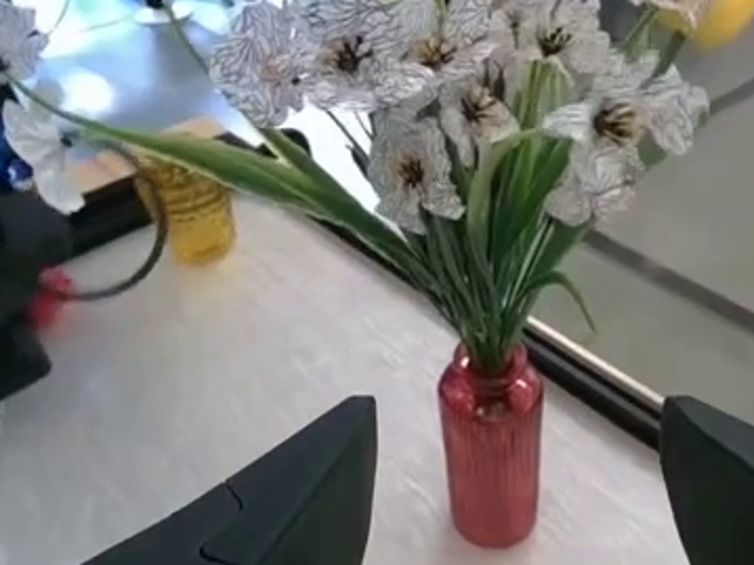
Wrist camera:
Width across the red vase, please. I need it in inches. Roughly is fine. Answer: Approximately 2 inches.
